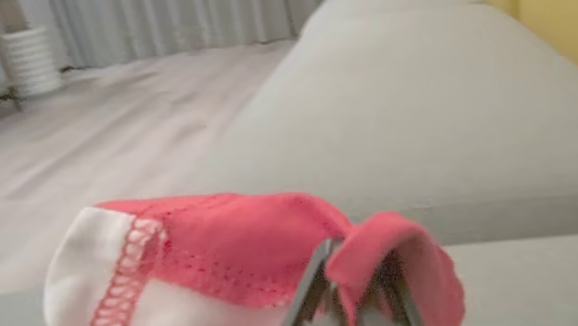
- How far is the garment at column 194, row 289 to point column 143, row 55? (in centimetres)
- 397.1 cm
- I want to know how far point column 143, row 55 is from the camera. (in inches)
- 152.5 in
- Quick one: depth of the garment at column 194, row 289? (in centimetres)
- 9.7 cm
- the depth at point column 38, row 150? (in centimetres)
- 220.6 cm
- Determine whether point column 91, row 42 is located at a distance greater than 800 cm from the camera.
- No
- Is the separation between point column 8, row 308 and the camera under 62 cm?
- Yes
